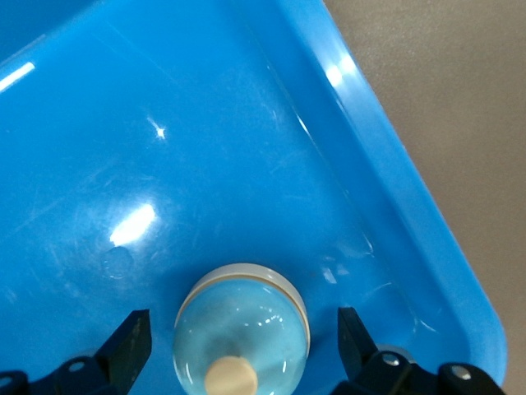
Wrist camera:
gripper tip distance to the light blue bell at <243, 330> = 4.1cm
